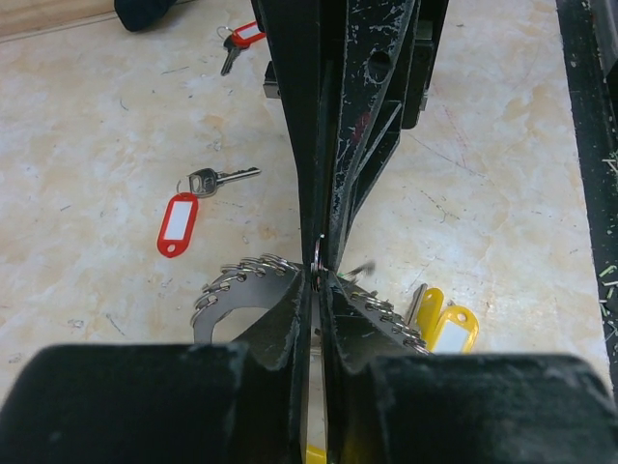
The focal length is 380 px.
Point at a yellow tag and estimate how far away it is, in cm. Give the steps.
Position in the image: (456, 333)
Edge pixels: (438, 323), (473, 344)
Span in the image = sqrt((473 - 438)^2 + (344 - 323)^2) = 41 px
Physical span ≈ 2.2 cm
Distance = focal length * physical span / span in the image = 380 * 2.2 / 41 = 20.4 cm
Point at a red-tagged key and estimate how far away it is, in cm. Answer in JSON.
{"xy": [247, 34], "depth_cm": 35.0}
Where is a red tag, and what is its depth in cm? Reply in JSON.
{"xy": [181, 213], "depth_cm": 26.4}
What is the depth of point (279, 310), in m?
0.104
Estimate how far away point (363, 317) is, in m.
0.101
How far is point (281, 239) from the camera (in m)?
0.252
